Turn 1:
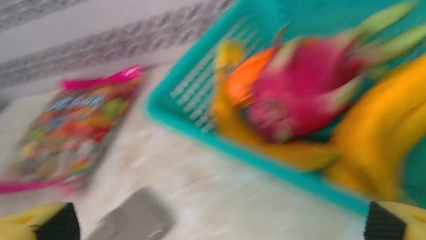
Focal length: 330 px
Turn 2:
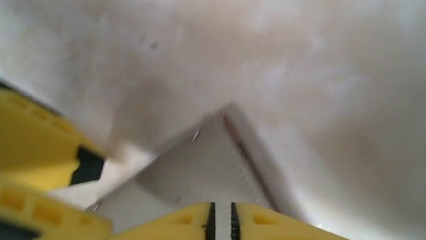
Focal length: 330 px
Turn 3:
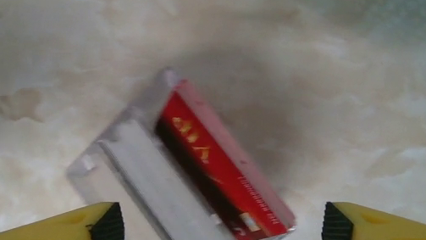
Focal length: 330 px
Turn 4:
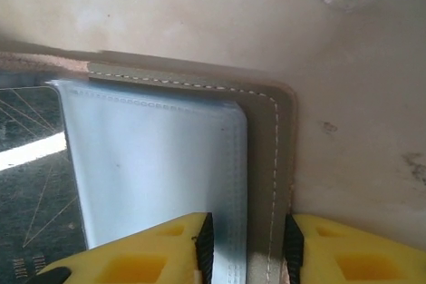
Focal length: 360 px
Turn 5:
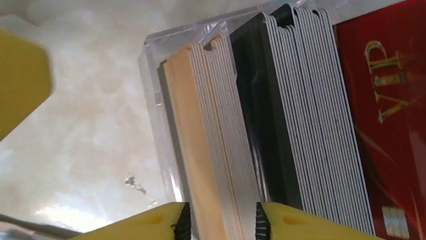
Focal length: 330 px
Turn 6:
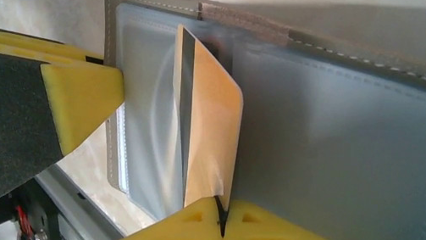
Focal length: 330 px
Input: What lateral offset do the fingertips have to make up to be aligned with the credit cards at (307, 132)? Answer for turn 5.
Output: With respect to the gripper tips, the lateral displacement of the credit cards at (307, 132) is 27 millimeters to the right.
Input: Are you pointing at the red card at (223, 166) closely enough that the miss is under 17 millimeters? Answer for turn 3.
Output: no
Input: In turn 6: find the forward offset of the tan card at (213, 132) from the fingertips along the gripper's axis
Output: Only counting the approach direction, the tan card at (213, 132) is forward of the fingertip plane by 21 millimeters.
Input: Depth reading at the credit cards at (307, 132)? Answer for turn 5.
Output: Seen from the camera, the credit cards at (307, 132) lie at a depth of 108 millimeters.
